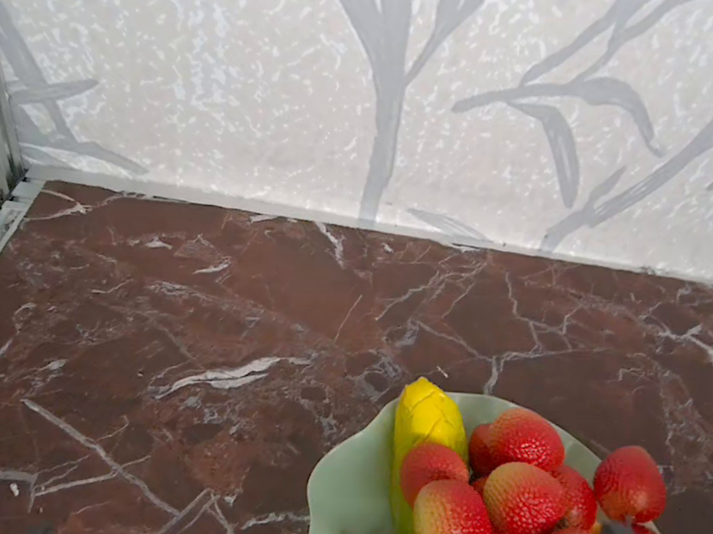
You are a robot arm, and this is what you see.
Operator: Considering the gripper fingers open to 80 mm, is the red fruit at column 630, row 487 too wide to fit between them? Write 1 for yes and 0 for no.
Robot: 0
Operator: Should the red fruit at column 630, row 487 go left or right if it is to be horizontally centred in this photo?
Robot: left
